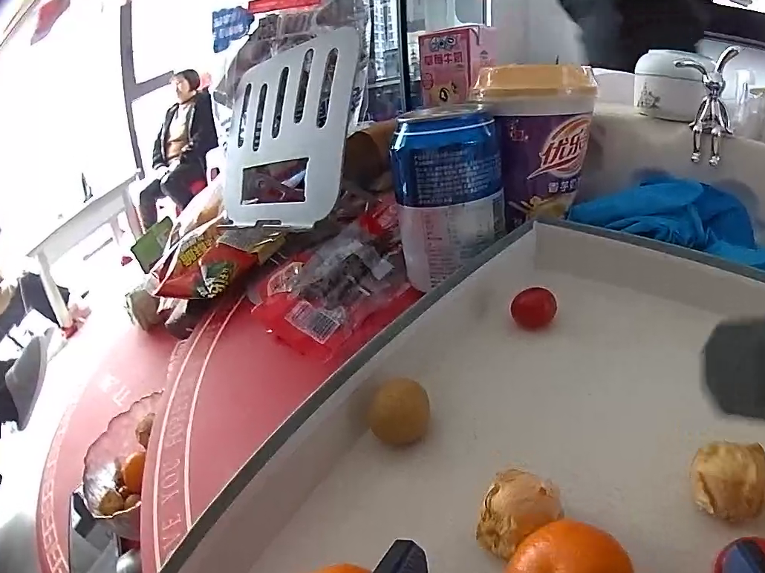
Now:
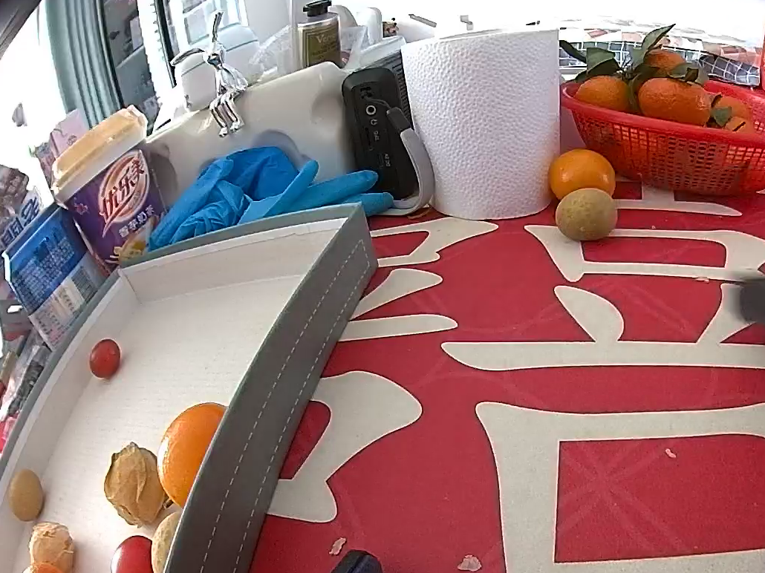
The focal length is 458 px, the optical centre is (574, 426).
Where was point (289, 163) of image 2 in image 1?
[748, 221]
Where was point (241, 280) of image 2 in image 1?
[706, 307]
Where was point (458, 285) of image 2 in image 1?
out of view
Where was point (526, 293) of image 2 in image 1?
out of view
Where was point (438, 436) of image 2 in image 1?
out of view
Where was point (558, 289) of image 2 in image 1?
out of view
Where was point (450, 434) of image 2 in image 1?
out of view
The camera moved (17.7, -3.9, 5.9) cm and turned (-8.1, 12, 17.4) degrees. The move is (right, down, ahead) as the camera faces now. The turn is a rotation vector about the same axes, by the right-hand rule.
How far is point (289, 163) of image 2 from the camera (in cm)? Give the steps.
In image 1: (748, 221)
Lens distortion: too large to triangulate
Depth by eye ≈ 19.8 cm
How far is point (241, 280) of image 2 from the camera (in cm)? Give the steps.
In image 1: (706, 307)
Lens distortion: too large to triangulate
Depth by eye ≈ 19.1 cm
